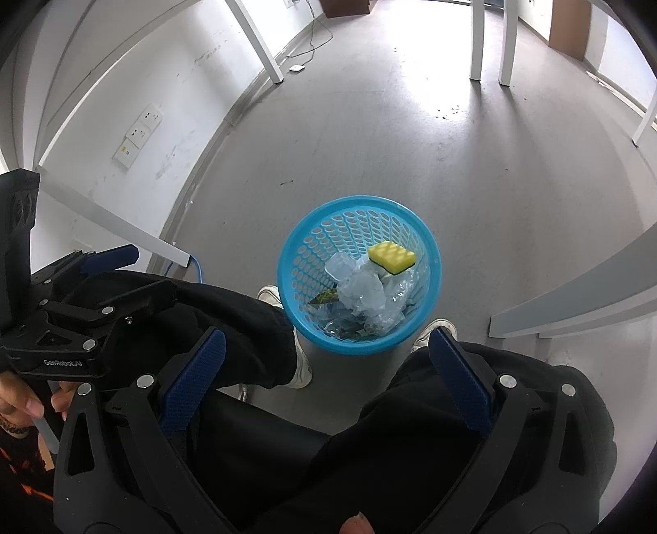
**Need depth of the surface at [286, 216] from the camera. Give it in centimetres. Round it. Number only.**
75

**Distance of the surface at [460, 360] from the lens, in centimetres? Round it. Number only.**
8

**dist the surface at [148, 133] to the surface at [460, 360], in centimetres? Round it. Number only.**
103

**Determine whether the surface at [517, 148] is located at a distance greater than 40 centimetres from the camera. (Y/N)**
Y

